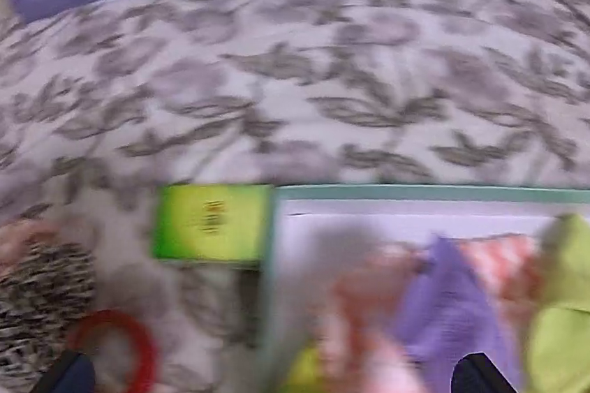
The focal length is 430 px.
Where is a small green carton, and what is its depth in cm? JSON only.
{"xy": [212, 223], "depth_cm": 23.5}
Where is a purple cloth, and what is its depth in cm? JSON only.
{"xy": [450, 315], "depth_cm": 15.4}
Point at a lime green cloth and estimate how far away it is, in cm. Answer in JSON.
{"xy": [580, 294], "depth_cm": 18.1}
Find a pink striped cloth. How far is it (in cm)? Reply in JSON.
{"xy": [359, 322], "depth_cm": 19.2}
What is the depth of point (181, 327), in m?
0.237
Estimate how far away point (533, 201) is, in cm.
22.3
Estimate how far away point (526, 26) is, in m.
0.307
